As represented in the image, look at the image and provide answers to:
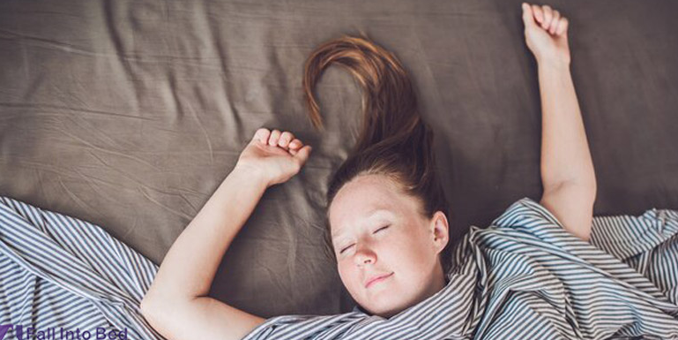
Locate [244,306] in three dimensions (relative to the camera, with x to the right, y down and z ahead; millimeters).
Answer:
(-170, 246, 1063)

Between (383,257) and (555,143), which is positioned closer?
(383,257)

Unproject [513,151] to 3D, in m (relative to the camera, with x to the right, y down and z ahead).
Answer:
(0.37, -0.04, 1.27)

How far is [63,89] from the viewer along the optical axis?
111cm

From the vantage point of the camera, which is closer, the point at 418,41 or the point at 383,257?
the point at 383,257

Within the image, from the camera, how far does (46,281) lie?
39.3 inches

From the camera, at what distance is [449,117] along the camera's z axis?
127 centimetres

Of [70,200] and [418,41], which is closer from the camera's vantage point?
[70,200]

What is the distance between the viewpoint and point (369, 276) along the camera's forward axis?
0.95 meters

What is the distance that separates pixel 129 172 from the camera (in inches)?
43.1

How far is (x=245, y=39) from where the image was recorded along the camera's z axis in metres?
1.22

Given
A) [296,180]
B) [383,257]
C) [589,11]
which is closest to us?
[383,257]

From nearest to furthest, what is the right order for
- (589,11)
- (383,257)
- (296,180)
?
1. (383,257)
2. (296,180)
3. (589,11)

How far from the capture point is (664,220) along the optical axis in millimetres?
1177

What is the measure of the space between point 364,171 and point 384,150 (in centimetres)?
8

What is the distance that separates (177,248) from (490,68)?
0.78 meters

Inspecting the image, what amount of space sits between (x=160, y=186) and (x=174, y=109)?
156 mm

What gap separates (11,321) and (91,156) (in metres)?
0.31

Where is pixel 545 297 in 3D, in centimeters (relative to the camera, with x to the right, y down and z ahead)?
(36, 22, 103)

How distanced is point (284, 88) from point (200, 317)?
0.49 m

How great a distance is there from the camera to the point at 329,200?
1.11 meters

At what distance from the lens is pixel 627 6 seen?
56.3 inches

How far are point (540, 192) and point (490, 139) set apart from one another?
15 cm
